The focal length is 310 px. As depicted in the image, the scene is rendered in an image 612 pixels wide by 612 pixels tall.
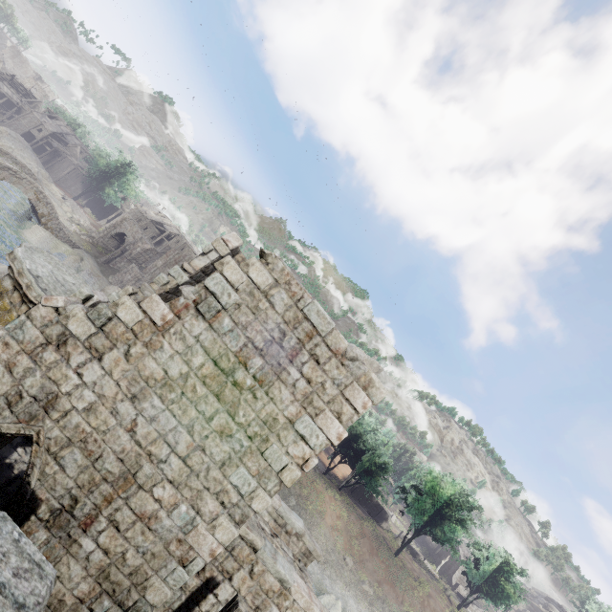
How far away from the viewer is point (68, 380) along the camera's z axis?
5.84 m

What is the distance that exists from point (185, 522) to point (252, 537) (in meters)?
2.10

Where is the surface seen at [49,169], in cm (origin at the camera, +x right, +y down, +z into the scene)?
(-5076, -2694, 6050)

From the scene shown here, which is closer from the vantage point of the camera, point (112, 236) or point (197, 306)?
point (197, 306)

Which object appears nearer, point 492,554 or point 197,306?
point 197,306

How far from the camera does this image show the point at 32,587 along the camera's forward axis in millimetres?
1892

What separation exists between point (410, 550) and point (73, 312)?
205 feet

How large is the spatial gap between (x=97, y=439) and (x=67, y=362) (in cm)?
157

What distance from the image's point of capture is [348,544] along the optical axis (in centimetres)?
3481

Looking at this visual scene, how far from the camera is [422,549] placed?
2365 inches

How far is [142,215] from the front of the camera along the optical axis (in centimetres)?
5772

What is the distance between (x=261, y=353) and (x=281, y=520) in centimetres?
765

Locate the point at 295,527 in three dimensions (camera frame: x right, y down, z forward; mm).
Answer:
(-349, 7692, 10633)

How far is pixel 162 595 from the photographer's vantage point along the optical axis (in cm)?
591

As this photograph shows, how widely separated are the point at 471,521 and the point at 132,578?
133 feet

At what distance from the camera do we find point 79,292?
6527 millimetres

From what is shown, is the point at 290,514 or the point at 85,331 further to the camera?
the point at 290,514

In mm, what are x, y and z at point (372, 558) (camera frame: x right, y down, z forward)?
(7561, 28775, 34812)

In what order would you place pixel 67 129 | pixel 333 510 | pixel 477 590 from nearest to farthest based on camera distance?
pixel 333 510 → pixel 477 590 → pixel 67 129

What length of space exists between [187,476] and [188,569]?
1.77m

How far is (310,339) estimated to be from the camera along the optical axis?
668cm

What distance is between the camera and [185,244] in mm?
60125

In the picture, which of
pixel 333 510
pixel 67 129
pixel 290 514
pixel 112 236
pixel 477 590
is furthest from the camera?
pixel 67 129
